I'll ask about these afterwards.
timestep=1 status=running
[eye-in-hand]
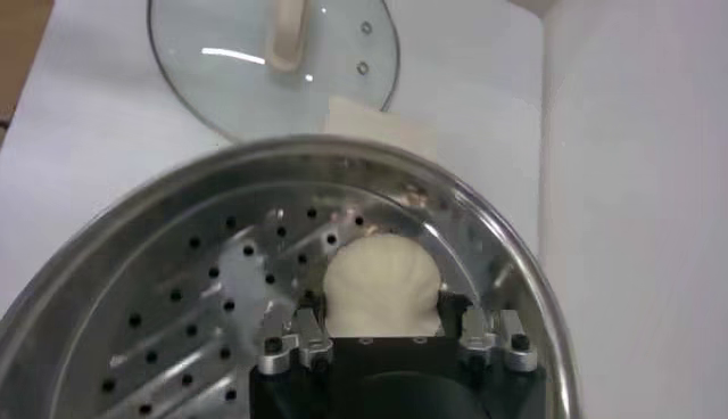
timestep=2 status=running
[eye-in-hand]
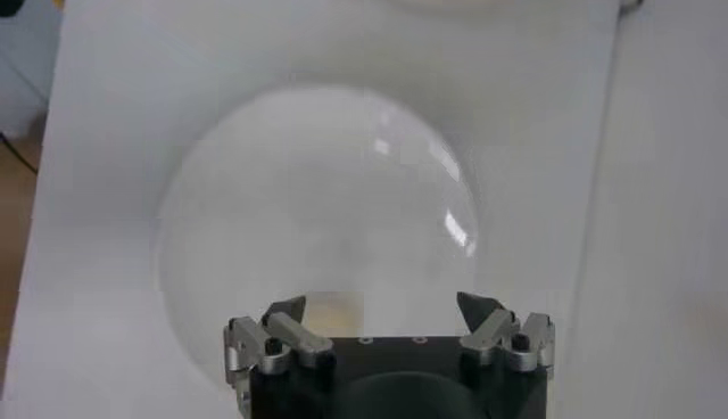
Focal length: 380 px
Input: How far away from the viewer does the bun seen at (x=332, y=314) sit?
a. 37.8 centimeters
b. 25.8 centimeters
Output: a.
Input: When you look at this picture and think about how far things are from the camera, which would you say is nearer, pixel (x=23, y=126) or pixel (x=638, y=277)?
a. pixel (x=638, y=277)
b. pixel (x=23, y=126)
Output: a.
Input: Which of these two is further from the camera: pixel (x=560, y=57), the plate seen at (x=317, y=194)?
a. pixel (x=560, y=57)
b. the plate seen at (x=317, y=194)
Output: a.
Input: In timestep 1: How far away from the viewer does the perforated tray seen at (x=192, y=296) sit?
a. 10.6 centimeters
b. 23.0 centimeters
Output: b.
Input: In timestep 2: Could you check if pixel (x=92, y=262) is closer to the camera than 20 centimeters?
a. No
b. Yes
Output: a.
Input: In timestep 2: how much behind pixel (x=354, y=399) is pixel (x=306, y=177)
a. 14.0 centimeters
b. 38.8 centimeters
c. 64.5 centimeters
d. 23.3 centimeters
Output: d.
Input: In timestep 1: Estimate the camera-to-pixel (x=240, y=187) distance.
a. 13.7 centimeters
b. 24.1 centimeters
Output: b.
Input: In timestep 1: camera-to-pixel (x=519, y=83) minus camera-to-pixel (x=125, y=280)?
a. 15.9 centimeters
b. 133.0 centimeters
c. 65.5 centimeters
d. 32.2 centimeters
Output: d.
